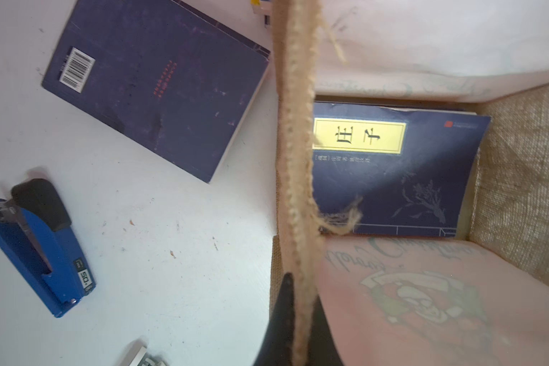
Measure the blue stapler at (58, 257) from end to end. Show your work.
Actual size ≈ 13.5 cm
Endpoints: (12, 197), (87, 294)
Size in pixels = √((87 − 12)² + (294 − 197)²) = 123 px
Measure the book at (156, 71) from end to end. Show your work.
Actual size ≈ 19.5 cm
Endpoints: (67, 22), (242, 118)
Size in pixels = √((242 − 67)² + (118 − 22)²) = 200 px
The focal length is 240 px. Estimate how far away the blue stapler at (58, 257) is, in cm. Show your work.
Depth = focal length × actual size ÷ size in pixels = 240 × 13.5 ÷ 123 = 26.3 cm
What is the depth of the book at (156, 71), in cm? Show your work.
Depth = focal length × actual size ÷ size in pixels = 240 × 19.5 ÷ 200 = 23.4 cm
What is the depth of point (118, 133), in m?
0.30
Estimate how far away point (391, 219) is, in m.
0.26
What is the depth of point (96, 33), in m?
0.24
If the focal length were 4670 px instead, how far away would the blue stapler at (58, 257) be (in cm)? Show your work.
Depth = focal length × actual size ÷ size in pixels = 4670 × 13.5 ÷ 123 = 512.6 cm
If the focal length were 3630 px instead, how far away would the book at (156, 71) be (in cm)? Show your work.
Depth = focal length × actual size ÷ size in pixels = 3630 × 19.5 ÷ 200 = 353.9 cm
